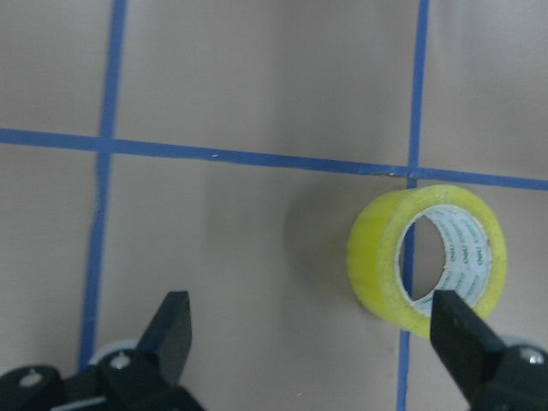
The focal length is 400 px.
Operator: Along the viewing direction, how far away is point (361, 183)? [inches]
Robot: 13.0 inches
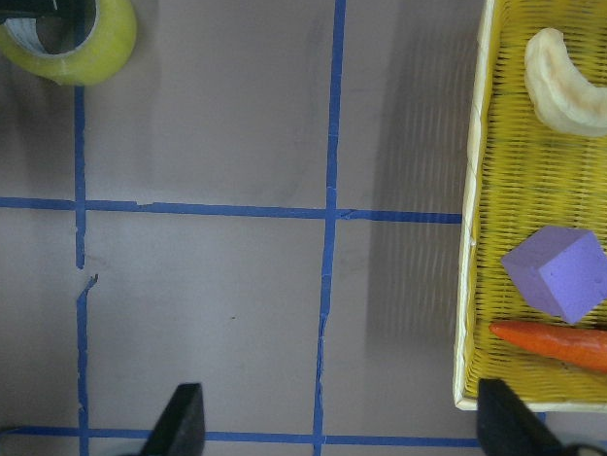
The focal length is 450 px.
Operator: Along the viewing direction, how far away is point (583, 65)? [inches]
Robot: 16.8 inches
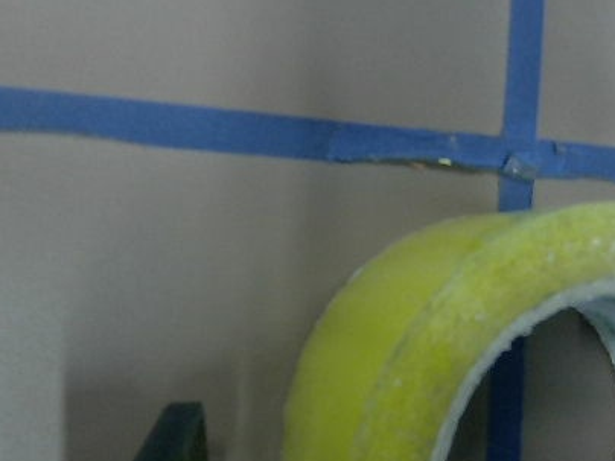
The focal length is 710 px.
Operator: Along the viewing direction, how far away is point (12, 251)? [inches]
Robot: 6.1 inches
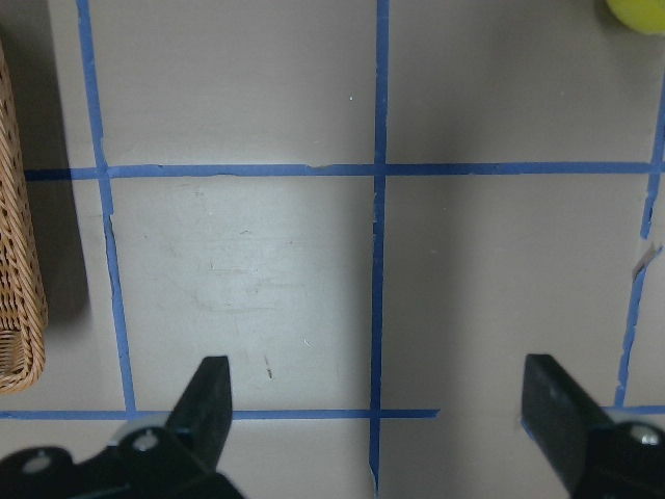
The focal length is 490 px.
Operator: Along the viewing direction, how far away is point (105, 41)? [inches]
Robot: 15.6 inches
